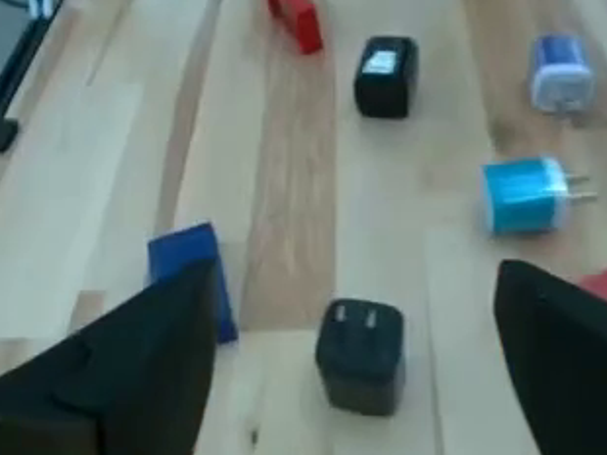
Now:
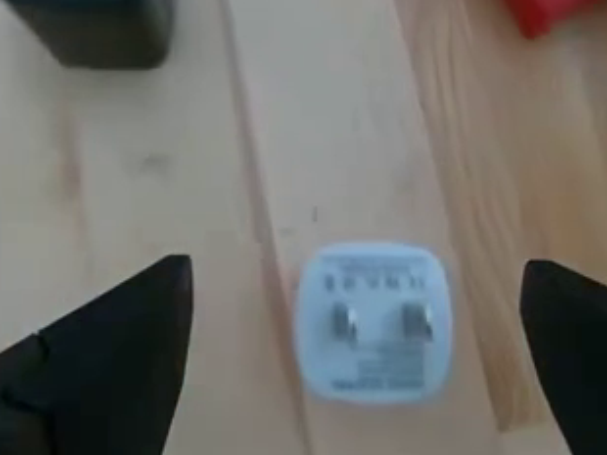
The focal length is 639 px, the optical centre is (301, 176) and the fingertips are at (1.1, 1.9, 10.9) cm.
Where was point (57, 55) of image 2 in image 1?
[331, 400]
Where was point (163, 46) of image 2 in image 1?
[394, 405]
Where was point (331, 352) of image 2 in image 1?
out of view
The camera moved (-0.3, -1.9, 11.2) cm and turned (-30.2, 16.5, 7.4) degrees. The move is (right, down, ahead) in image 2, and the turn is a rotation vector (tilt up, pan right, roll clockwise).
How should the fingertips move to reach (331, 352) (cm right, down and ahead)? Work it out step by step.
In image 1: out of view, so can't triangulate
Depth by eye: about 11.8 cm
Right of the camera = (x - centre x) * depth / focal length = (331 - 301) * 11.8 / 639 = 0.6 cm
Down from the camera = (y - centre y) * depth / focal length = (352 - 176) * 11.8 / 639 = 3.3 cm
From the fingertips = (right, down, depth) - fingertips = (0.6, 3.3, 11.8) - (1.1, 1.9, 10.9) = (-0.5, 1.4, 0.9) cm
If I closed now, would that point be between the fingertips? maybe
